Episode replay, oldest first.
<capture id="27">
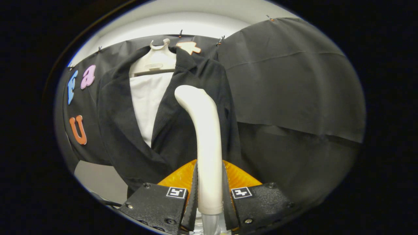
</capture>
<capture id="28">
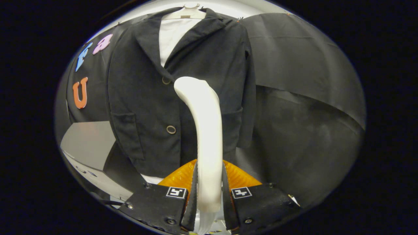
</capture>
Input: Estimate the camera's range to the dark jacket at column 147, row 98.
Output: 20 cm.
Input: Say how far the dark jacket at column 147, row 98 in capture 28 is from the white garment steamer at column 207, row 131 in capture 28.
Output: 18 cm.
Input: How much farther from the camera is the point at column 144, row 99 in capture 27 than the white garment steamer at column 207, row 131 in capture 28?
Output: 9 cm.
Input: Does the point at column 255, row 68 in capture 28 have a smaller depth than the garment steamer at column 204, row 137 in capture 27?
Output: No.
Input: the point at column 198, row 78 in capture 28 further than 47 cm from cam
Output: No.
